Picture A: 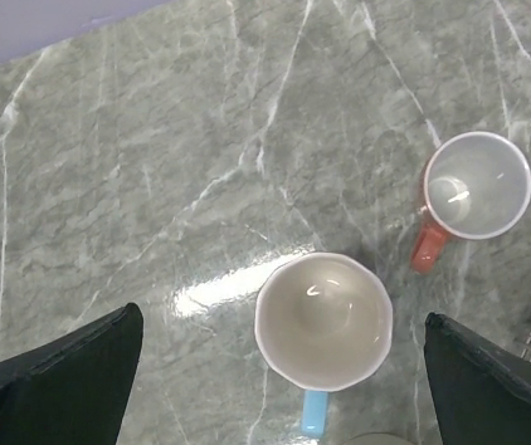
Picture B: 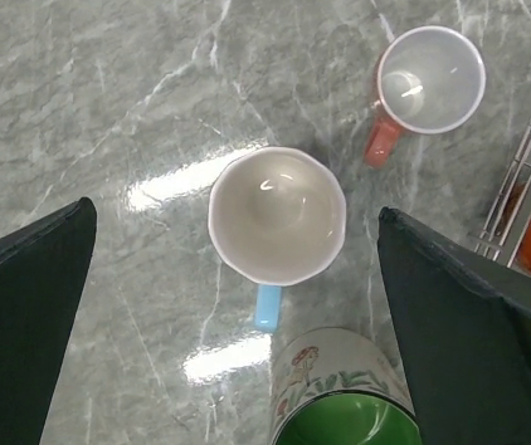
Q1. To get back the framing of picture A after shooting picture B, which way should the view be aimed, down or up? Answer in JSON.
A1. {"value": "up"}

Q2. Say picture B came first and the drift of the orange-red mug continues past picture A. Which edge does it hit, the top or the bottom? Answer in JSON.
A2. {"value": "the bottom"}

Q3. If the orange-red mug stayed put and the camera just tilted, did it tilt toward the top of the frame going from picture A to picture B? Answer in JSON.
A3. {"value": "no"}

